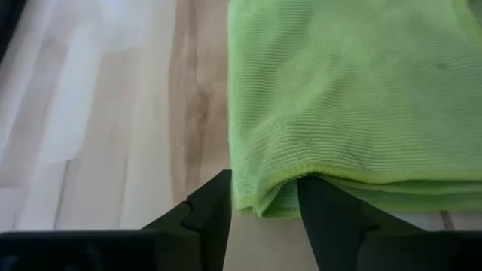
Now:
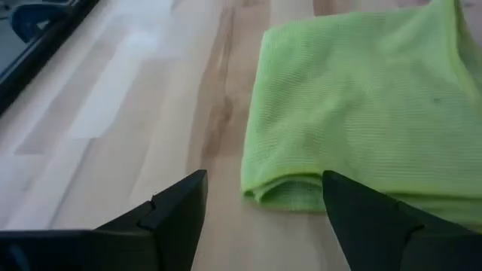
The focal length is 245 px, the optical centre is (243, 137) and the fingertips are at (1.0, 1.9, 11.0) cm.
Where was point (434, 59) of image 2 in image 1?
[434, 8]
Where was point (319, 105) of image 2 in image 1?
[307, 89]
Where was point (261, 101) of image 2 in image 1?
[240, 93]
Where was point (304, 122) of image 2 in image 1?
[292, 112]
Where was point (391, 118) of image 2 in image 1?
[391, 94]
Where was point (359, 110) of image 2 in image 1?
[353, 88]
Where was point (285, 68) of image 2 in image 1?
[260, 47]
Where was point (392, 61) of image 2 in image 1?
[385, 18]
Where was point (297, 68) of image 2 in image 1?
[275, 45]
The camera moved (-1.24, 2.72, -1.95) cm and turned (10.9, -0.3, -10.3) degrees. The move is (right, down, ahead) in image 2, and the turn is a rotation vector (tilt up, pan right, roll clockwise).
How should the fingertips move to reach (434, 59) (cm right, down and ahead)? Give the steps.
Match in image 1: (434, 8)
Lens distortion: small
Corrected for the turn = (434, 8) rotated by (-10.9, 0.3, 10.3) degrees = (439, 95)
Shift in y = 95 − 59 = 36 px
Pixels from centre = 95 − 137 = -42 px
Depth = (focal length × move down − pixels from centre × move ahead) / shift = (245 × 2.72 − (-42) × (-1.95)) / 36 = (666.4 − 81.9) / 36 = 584.5 / 36 = 16.2 cm
Right of the camera ≈ 12.8 cm
Down from the camera ≈ -5.3 cm
From the fingertips = (right, down, depth) − fingertips = (12.8, -5.3, 16.2) − (1.0, 1.9, 11.0) = (11.8, -7.2, 5.2) cm
Between the fingers? no
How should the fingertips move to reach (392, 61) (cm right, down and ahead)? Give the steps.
Match in image 1: (385, 18)
Lens distortion: small
Corrected for the turn = (385, 18) rotated by (-10.9, 0.3, 10.3) degrees = (392, 96)
Shift in y = 96 − 61 = 35 px
Pixels from centre = 96 − 137 = -41 px
Depth = (focal length × move down − pixels from centre × move ahead) / shift = (245 × 2.72 − (-41) × (-1.95)) / 35 = (666.4 − 79.95) / 35 = 586.45 / 35 = 16.8 cm
Right of the camera ≈ 10.4 cm
Down from the camera ≈ -5.3 cm
From the fingertips = (right, down, depth) − fingertips = (10.4, -5.3, 16.8) − (1.0, 1.9, 11.0) = (9.4, -7.2, 5.8) cm
Between the fingers? no
